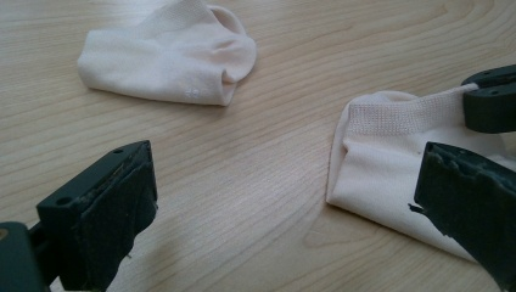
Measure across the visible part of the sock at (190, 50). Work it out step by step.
True size ≈ 9.7 cm
Edges: (86, 41), (254, 57)
Size in pixels = √((254 − 86)² + (57 − 41)²) = 169 px
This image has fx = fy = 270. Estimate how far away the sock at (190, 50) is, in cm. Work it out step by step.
Distance from the camera = focal length × true size ÷ size in pixels = 270 × 9.7 ÷ 169 = 15.5 cm
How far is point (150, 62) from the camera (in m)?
0.15
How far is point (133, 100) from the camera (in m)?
0.15
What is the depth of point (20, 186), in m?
0.11
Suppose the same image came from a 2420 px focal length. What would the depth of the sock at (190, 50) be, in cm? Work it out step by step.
Distance from the camera = focal length × true size ÷ size in pixels = 2420 × 9.7 ÷ 169 = 138.9 cm
